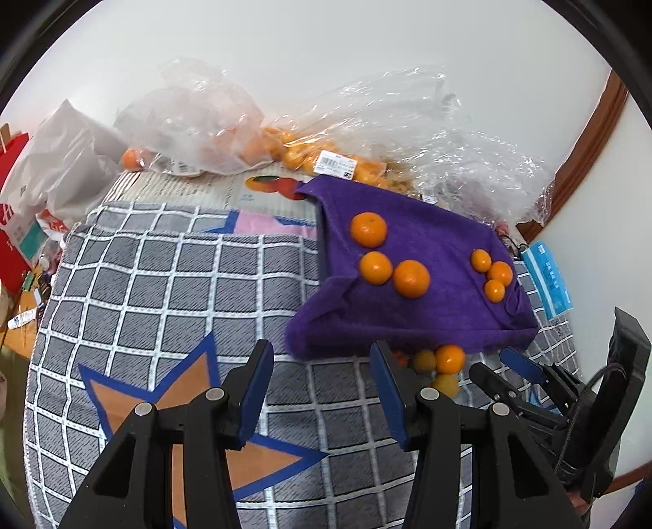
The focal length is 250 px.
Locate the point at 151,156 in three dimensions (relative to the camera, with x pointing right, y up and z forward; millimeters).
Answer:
(-205, 152, 223)

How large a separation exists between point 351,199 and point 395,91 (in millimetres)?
178

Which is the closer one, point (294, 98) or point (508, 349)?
point (508, 349)

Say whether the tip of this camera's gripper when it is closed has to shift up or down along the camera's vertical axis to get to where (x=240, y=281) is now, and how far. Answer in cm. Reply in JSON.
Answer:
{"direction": "up", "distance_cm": 3.5}

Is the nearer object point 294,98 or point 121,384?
point 121,384

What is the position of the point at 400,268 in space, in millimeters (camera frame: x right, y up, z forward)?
(81, 14, 247)

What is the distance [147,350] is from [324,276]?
16.4 cm

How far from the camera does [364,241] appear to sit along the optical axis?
0.878ft

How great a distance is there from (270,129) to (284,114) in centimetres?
3.2

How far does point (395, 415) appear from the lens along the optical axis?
0.243ft

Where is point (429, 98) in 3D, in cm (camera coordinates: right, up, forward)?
(15.5, 26.4, 26.2)

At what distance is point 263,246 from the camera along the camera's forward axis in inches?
9.61

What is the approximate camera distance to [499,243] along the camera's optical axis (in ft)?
1.15

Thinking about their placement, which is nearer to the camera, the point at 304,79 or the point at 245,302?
the point at 245,302

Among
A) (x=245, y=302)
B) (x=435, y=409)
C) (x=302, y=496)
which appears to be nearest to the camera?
(x=435, y=409)

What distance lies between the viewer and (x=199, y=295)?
197 mm

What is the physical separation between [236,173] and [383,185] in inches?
8.32

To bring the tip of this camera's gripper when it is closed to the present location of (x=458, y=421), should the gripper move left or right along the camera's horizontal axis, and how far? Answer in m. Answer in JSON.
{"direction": "right", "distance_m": 0.042}

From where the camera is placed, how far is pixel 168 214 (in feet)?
0.75

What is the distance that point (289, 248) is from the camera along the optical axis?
0.25m

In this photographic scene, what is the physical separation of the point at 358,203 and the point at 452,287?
0.16 m

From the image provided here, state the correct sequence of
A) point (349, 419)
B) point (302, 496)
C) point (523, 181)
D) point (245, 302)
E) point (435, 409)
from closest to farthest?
1. point (435, 409)
2. point (302, 496)
3. point (349, 419)
4. point (245, 302)
5. point (523, 181)

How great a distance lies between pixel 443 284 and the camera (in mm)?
288

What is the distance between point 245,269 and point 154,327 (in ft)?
0.32

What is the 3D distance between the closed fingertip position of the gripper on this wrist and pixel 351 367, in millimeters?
82

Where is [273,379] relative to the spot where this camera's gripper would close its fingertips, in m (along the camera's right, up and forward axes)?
(-0.034, -0.036, 0.039)

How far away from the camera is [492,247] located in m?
0.35
